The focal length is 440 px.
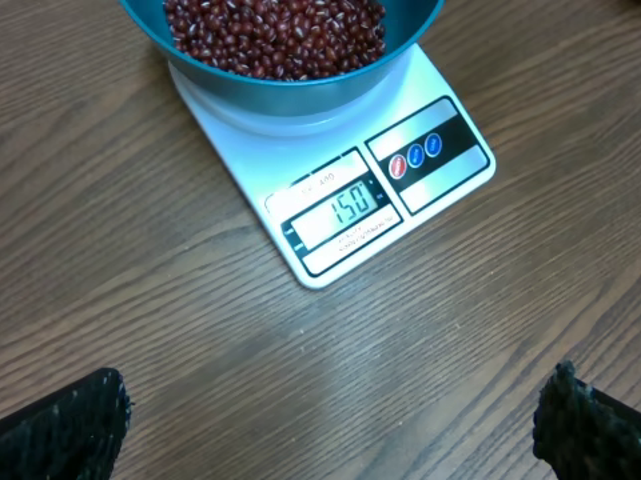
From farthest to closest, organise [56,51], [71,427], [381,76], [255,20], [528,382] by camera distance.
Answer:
1. [56,51]
2. [528,382]
3. [255,20]
4. [381,76]
5. [71,427]

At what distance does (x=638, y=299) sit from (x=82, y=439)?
32.7 cm

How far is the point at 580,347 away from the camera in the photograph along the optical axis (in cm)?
27.1

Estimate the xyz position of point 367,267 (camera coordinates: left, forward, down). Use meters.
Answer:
(-0.030, 0.275, 0.017)

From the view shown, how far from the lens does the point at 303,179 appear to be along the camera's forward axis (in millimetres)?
263

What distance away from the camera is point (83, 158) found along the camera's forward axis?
281mm

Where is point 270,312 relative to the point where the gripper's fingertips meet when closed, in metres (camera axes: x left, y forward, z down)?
(0.034, 0.170, 0.010)

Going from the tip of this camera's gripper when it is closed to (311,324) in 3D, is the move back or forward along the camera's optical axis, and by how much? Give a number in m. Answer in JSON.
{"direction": "forward", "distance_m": 0.170}

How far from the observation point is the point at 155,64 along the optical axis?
0.299 metres

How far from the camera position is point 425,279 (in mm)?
275

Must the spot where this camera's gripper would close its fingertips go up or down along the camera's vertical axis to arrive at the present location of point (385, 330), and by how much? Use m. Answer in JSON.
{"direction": "down", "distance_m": 0.022}

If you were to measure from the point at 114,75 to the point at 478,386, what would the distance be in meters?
0.312

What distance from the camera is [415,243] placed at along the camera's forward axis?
280 millimetres

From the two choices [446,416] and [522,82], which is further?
[522,82]

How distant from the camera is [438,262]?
0.278 meters

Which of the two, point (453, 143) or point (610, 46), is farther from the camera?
point (610, 46)

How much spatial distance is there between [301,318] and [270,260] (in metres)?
0.040

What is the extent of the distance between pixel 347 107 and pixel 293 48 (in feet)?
0.149

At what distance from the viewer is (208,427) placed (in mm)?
248

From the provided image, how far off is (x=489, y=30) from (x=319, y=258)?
0.223m

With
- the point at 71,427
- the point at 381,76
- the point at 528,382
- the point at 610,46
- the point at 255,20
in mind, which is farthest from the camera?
the point at 610,46

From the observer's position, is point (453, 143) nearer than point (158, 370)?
No

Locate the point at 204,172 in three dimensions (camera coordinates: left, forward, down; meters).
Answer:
(0.074, 0.283, -0.043)

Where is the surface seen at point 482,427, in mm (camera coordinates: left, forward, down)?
(-99, 257, 114)

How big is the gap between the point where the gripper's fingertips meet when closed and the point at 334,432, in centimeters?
17.5

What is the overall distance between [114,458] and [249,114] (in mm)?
192

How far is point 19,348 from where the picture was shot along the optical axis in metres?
0.252
